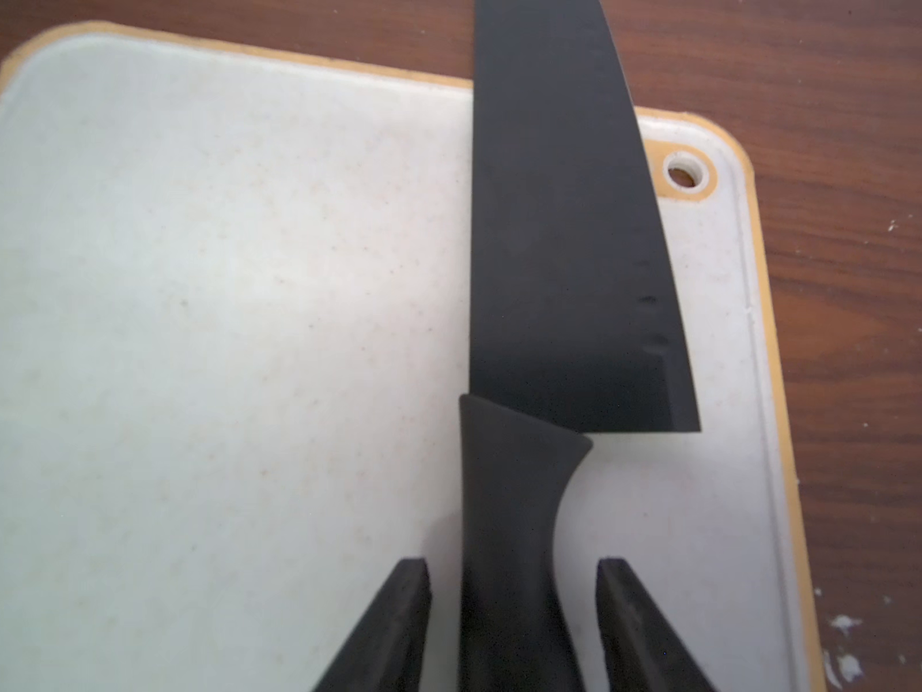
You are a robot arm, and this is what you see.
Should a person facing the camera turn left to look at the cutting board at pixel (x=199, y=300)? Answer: No
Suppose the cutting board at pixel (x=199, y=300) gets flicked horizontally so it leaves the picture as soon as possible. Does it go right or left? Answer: Left
